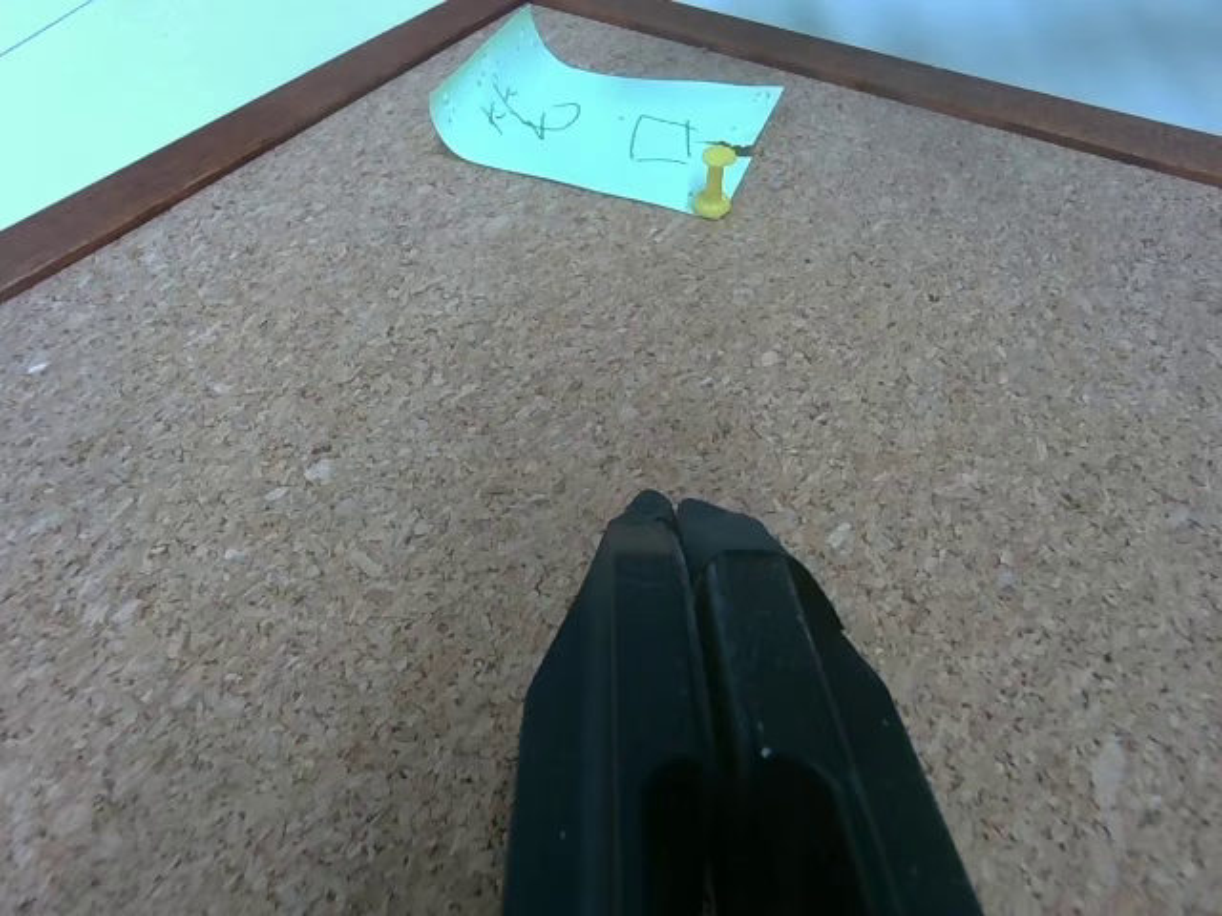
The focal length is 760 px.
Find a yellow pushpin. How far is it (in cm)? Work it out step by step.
Pixel: (711, 205)
Endpoints: (710, 218), (719, 145)
Apparent span = √((719 - 710)² + (218 - 145)²) = 74 px
Physical span ≈ 1.6 cm
Depth = focal length · physical span / apparent span = 760 · 1.6 / 74 = 16.4 cm
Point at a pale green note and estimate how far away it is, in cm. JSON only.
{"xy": [516, 109], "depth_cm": 18.3}
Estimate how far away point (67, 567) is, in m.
0.10
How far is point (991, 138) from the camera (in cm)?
17.7
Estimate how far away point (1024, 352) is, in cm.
13.3
